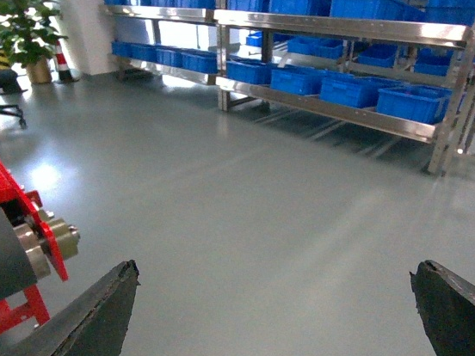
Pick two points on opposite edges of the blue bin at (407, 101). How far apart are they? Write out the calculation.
Actual size ≈ 41.5 cm
Opposite edges: (379, 98), (446, 107)
Size in the image = sqrt((446 - 379)^2 + (107 - 98)^2) = 68 px
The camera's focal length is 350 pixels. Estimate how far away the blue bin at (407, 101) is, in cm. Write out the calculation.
Depth = focal length * actual size / size in the image = 350 * 41.5 / 68 = 213.6 cm
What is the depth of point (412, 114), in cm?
213.6
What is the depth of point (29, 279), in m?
0.475
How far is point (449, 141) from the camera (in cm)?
226.2
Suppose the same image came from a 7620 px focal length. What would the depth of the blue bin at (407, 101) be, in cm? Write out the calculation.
Depth = focal length * actual size / size in the image = 7620 * 41.5 / 68 = 4650.4 cm
